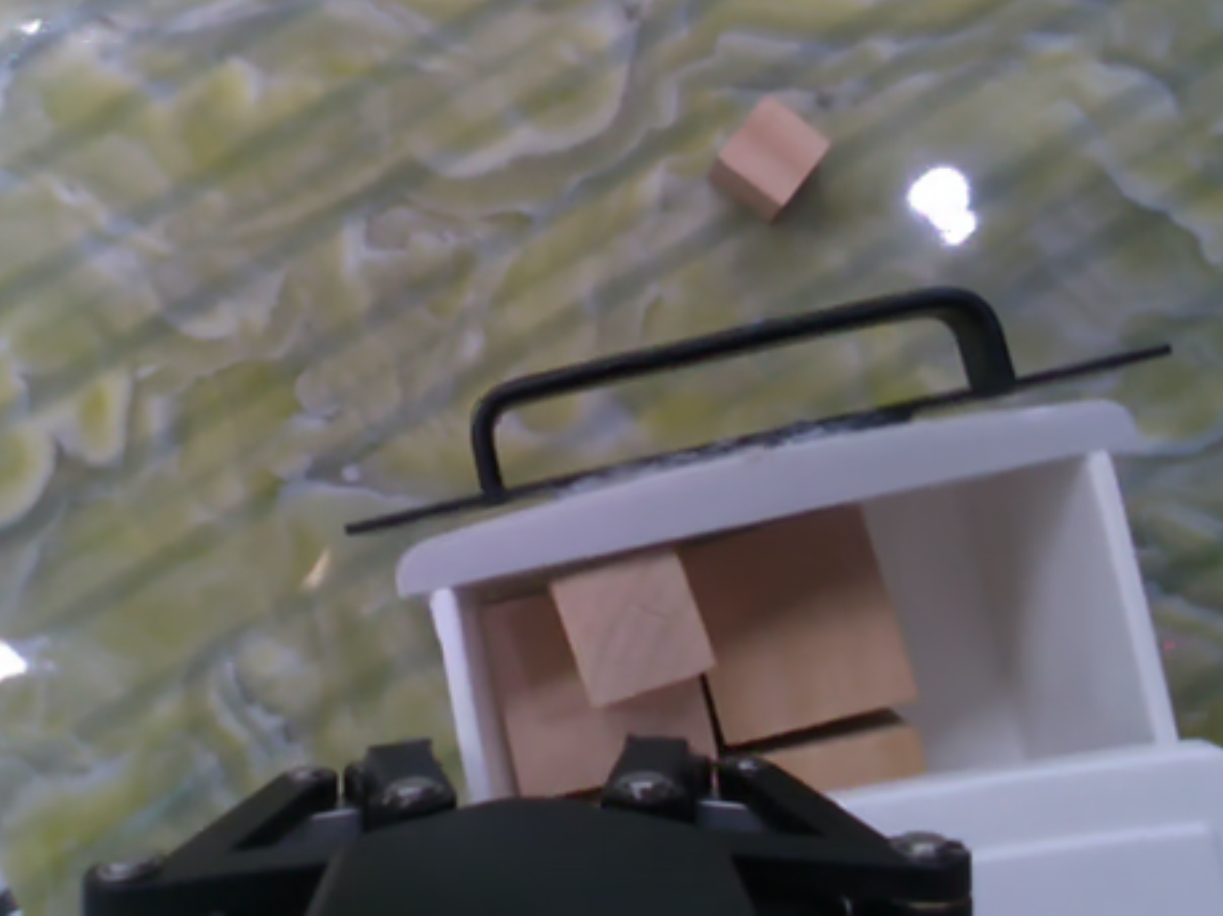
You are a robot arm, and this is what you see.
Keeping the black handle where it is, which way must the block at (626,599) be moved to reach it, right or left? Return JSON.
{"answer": "right"}

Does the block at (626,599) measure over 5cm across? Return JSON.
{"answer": false}

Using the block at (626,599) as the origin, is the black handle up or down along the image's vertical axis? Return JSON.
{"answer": "up"}

